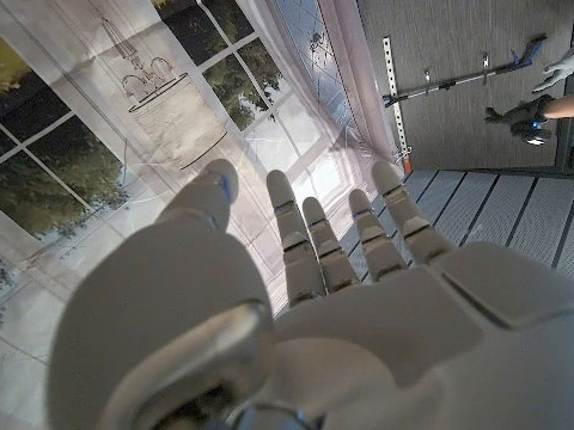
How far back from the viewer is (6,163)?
1.308 ft

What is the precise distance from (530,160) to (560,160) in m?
0.13

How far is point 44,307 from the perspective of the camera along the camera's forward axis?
42.6cm

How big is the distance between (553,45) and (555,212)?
2.412 feet

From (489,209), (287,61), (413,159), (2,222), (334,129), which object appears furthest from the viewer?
(413,159)

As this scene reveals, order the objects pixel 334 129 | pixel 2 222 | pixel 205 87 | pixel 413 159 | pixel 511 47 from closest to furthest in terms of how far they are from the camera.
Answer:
pixel 2 222
pixel 205 87
pixel 334 129
pixel 511 47
pixel 413 159

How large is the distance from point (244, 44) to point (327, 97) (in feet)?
0.86

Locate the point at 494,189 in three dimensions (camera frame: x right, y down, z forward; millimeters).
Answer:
(1295, -148, 1537)

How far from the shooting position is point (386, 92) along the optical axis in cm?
170.2

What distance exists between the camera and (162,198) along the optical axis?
47.4cm

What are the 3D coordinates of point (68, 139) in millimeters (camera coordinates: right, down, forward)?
(-307, -99, 416)

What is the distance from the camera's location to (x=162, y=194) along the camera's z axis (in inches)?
18.67

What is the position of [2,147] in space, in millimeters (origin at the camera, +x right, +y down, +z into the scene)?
(-371, -81, 396)

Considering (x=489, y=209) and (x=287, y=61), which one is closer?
(x=287, y=61)

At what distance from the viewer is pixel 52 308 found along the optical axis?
0.43 m

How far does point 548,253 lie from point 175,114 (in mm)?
1617

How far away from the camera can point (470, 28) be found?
126.2 cm

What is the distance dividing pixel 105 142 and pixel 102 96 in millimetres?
61

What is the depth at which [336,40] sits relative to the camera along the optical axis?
71.0 cm

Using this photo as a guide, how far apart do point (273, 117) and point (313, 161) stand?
13.6 centimetres

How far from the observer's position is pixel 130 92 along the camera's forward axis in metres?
0.45

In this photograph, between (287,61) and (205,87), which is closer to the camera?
(205,87)

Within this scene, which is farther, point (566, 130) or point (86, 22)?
point (566, 130)
